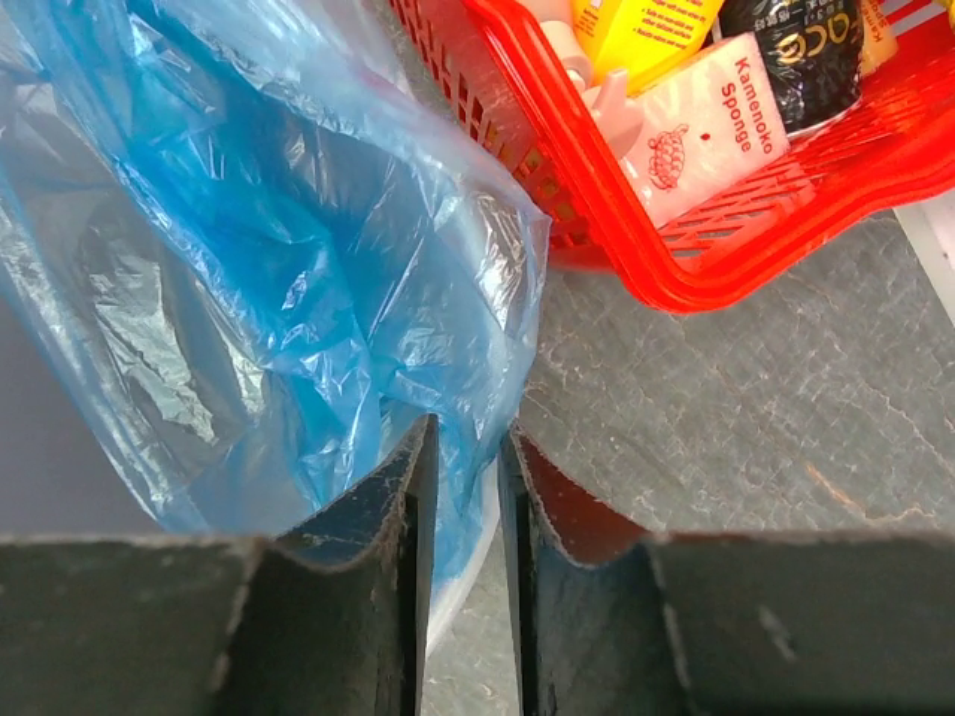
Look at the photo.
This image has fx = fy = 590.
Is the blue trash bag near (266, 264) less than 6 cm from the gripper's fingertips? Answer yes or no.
no

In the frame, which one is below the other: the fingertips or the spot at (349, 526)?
the spot at (349, 526)

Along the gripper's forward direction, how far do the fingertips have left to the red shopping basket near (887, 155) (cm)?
about 11.1 cm

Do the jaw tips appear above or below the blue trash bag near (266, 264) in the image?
below

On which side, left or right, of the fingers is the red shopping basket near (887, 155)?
right

